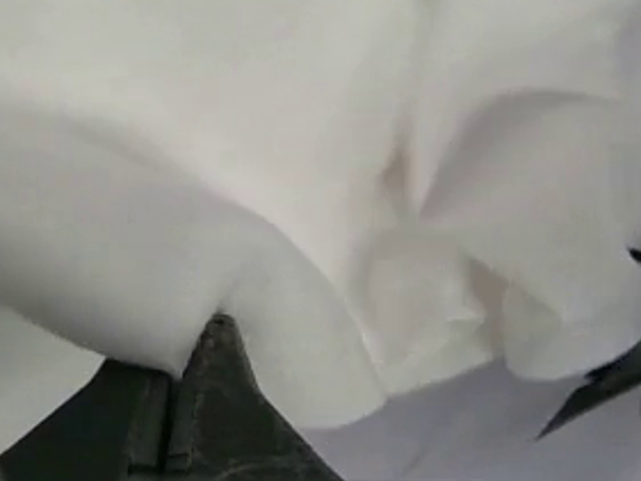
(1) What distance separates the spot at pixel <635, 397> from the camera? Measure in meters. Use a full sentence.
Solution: Looking through the camera, the spot at pixel <635, 397> is about 0.584 m away.
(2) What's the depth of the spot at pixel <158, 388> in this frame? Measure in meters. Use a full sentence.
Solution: The spot at pixel <158, 388> is at a depth of 0.105 m.
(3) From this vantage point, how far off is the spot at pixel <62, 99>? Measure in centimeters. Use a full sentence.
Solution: The distance between the lens and the spot at pixel <62, 99> is 16.3 cm.
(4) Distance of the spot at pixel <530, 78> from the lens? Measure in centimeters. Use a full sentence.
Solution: The camera is separated from the spot at pixel <530, 78> by 25.3 cm.
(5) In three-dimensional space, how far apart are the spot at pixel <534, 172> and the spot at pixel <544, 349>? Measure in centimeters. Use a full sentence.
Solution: A straight line from the spot at pixel <534, 172> to the spot at pixel <544, 349> would be 4.5 cm long.
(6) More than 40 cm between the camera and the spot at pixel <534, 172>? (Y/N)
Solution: N
